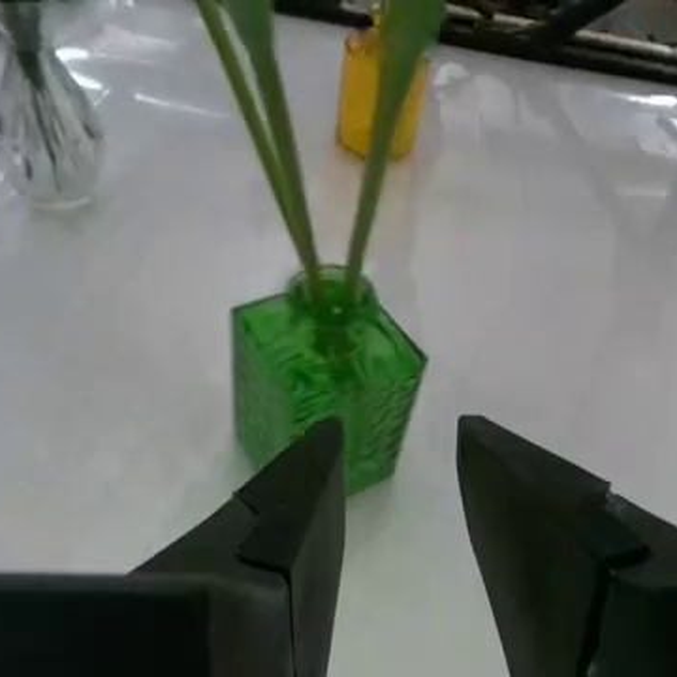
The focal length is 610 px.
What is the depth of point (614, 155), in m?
0.516
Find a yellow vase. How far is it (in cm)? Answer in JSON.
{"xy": [362, 53], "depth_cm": 42.1}
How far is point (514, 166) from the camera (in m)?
0.478
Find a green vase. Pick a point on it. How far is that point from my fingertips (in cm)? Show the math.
Where the fingertips would meet: pixel (396, 450), depth ≈ 11.0 cm
Green vase: pixel (331, 363), depth ≈ 19.8 cm
Forward = object depth - fingertip depth = 19.8 - 11.0 = 8.8 cm
Right of the fingertips ≈ -1.3 cm
Down from the fingertips ≈ -1.3 cm
Distance = √(forward² + right² + down²) = √(8.8² + (-1.3)² + (-1.3)²) = 9.0 cm
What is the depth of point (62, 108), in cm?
33.5
